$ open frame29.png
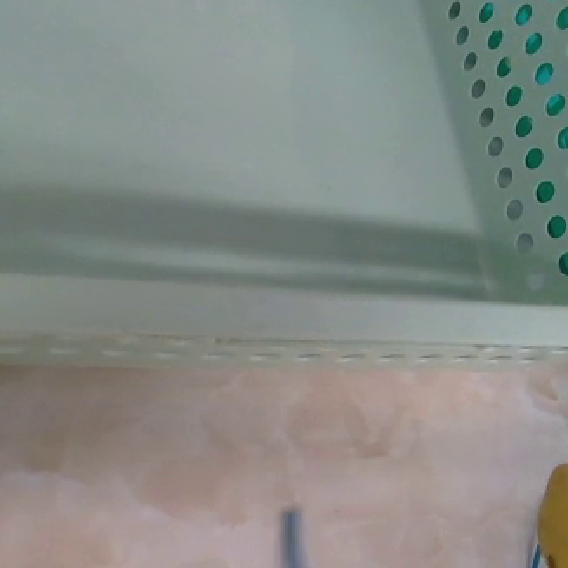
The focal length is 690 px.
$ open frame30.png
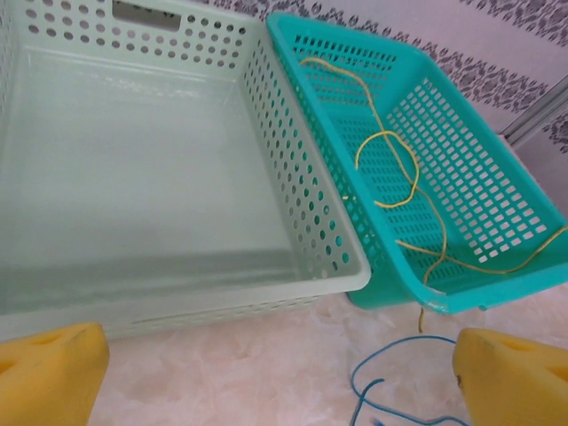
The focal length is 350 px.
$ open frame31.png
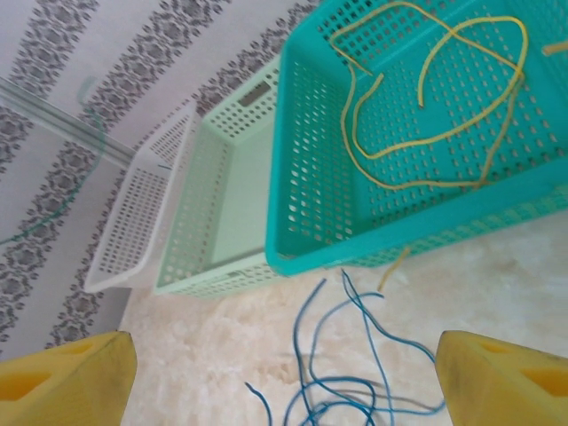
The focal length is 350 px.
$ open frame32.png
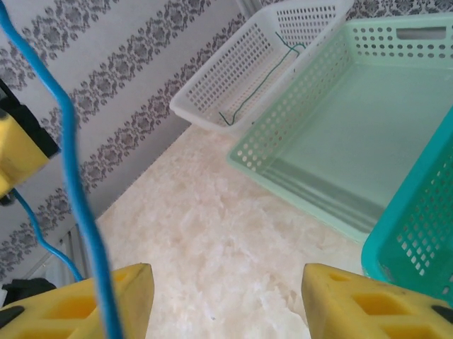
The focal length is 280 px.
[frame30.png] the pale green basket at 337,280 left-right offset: right by 4 centimeters
